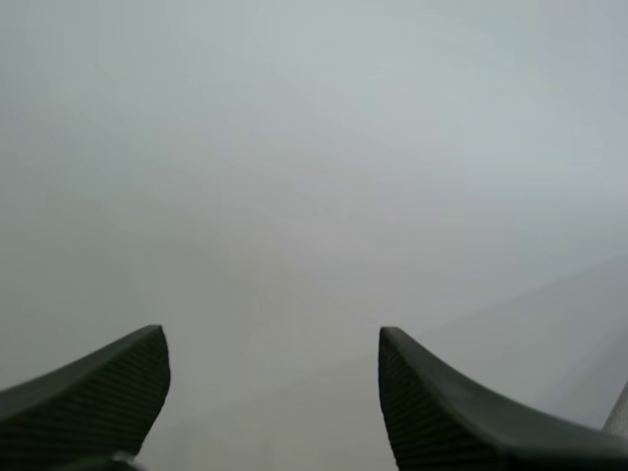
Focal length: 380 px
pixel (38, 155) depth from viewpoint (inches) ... 12.3
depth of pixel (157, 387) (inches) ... 4.3
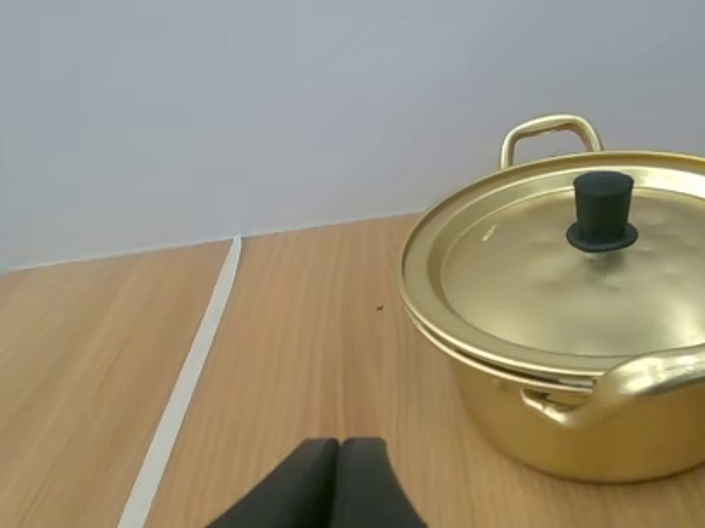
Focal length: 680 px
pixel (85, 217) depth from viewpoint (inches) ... 20.4
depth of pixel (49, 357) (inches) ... 16.7
